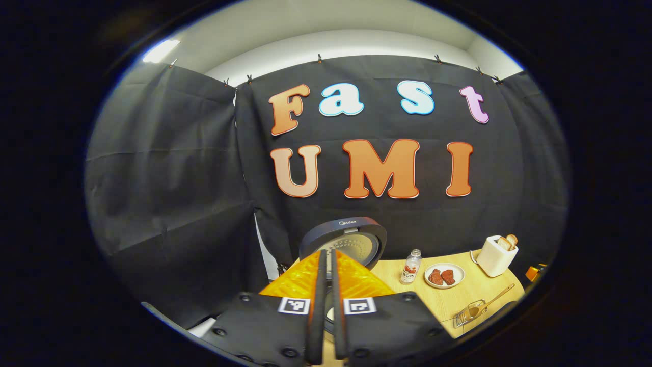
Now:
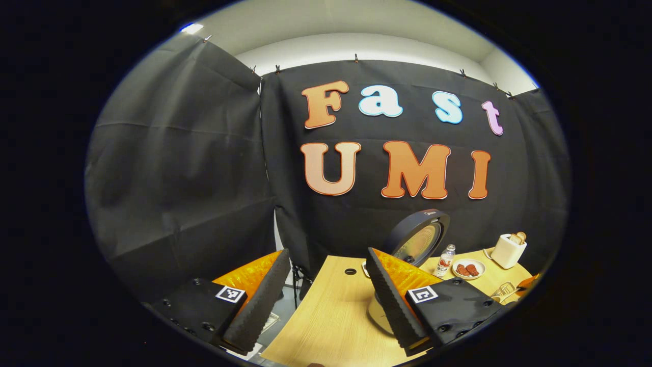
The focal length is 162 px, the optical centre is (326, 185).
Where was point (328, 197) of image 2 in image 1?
[298, 199]
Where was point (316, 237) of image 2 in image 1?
[294, 236]
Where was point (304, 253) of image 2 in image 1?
[286, 251]
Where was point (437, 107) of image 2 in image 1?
[403, 98]
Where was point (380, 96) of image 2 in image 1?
[340, 95]
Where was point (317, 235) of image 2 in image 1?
[295, 235]
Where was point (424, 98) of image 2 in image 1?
[387, 90]
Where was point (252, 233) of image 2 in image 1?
[233, 234]
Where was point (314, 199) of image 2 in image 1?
[287, 201]
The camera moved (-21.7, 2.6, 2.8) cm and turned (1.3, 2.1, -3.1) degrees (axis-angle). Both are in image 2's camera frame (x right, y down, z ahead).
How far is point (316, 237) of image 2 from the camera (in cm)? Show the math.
In image 1: (294, 236)
Lens distortion: too large to triangulate
Depth ≈ 101.8 cm
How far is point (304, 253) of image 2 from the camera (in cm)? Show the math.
In image 1: (286, 251)
Lens distortion: too large to triangulate
Depth ≈ 106.7 cm
